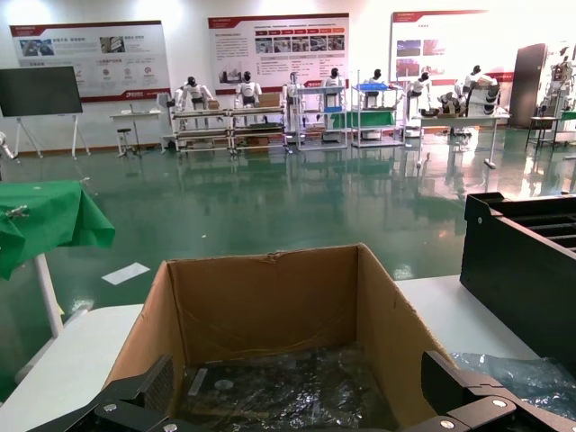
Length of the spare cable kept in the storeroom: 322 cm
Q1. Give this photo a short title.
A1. Open carton in a robot workshop

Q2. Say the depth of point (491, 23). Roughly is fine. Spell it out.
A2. Twenty feet.

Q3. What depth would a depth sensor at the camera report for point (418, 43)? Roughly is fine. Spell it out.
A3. Twenty feet.

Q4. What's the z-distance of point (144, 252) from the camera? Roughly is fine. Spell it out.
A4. Nine feet.

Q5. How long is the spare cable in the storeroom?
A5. The spare cable is 322 cm long.

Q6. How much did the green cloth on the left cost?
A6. I can't tell the cloth's price from a photo.

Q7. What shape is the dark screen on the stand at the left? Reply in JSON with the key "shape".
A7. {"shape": "rectangle"}

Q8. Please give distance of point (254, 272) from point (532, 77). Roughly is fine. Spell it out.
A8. Twenty-four feet.

